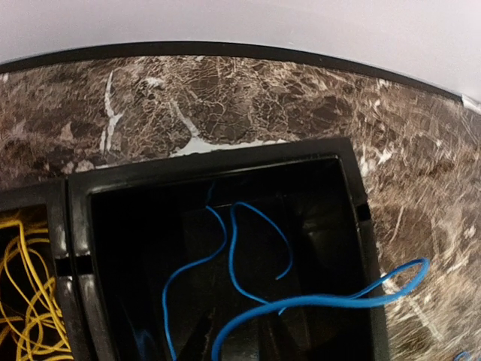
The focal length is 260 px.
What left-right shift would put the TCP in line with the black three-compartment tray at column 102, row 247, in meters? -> 0.054 left
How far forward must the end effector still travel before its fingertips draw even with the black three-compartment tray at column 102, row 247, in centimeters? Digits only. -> 0.9
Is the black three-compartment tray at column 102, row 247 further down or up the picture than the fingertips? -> up
